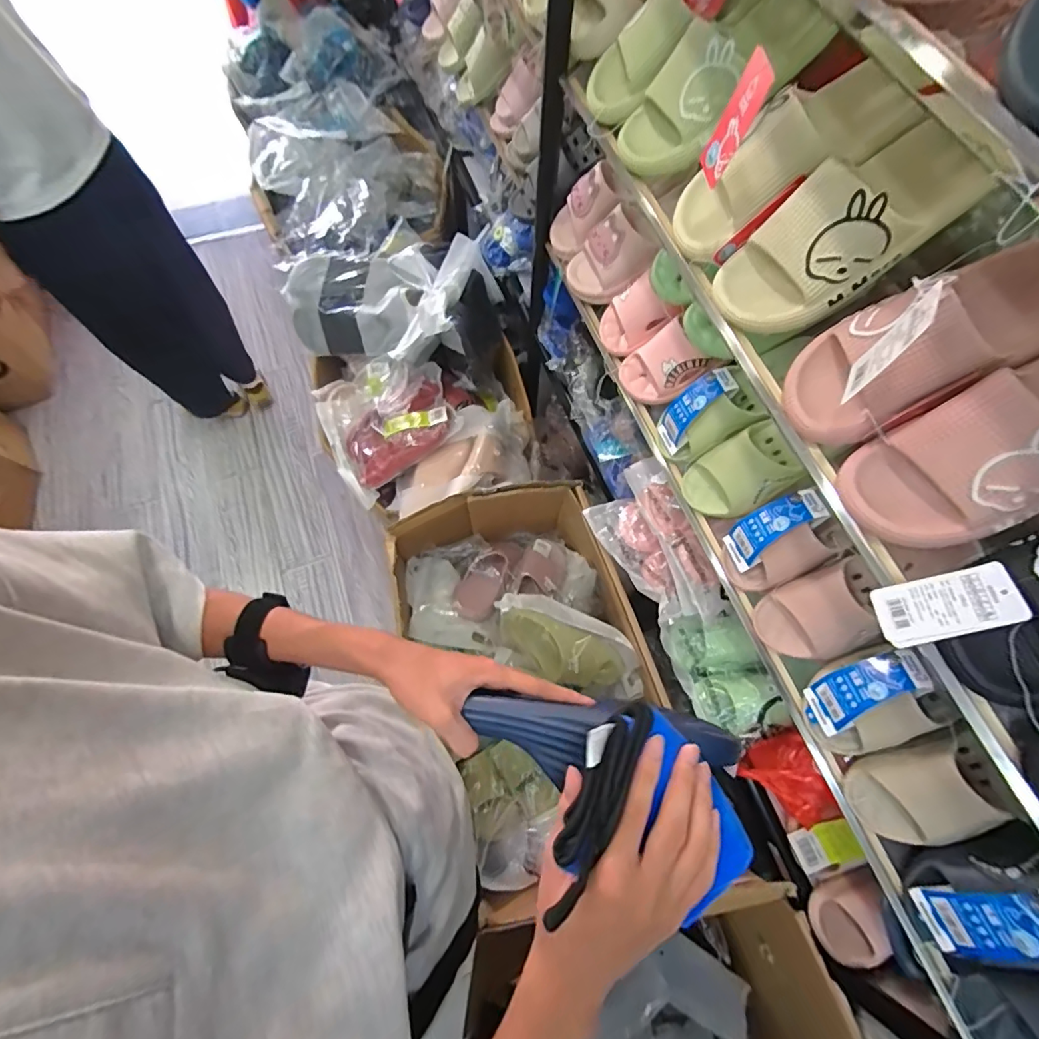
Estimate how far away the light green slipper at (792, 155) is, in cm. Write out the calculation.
Edges: (672, 225), (897, 81)
Physical size parallel to the image plane ≈ 27.6 cm
Size in pixels = sqrt((897 - 672)^2 + (225 - 81)^2) = 267 px
Focal length ≈ 500 px
Distance = focal length * physical size / size in pixels = 500 * 27.6 / 267 = 51.7 cm
